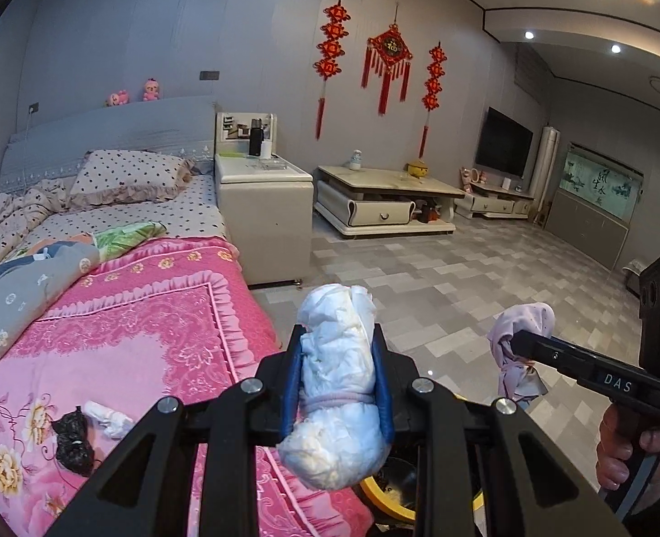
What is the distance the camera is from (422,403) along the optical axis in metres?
0.073

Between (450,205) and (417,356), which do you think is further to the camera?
(450,205)

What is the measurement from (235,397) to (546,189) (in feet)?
17.839

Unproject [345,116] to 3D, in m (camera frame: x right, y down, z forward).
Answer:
(0.137, -1.400, 2.306)

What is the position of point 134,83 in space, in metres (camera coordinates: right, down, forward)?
(-1.543, -1.423, 1.406)

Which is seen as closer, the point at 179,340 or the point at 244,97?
the point at 179,340

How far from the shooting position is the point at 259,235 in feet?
4.286

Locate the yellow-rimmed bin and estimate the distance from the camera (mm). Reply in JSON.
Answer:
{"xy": [382, 499], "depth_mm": 292}

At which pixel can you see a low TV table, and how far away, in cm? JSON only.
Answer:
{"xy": [382, 203], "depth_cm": 212.7}

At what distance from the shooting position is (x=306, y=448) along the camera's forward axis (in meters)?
0.072

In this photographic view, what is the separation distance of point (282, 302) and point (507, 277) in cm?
181.0

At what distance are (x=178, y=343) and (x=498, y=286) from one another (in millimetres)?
2081

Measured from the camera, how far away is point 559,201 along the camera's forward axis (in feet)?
11.262

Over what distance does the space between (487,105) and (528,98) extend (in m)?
1.290

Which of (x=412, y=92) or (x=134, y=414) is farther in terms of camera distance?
(x=412, y=92)

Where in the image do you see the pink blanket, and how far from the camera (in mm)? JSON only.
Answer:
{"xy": [132, 330], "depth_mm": 455}

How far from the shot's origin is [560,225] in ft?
11.345

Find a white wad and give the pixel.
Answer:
(110, 417)

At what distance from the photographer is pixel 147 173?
1.271 metres

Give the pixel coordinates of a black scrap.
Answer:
[73,439]

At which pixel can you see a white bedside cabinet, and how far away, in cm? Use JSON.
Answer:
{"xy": [264, 221], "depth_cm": 128.5}

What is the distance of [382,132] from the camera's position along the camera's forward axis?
2.532 meters

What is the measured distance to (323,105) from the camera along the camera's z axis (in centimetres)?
218.0
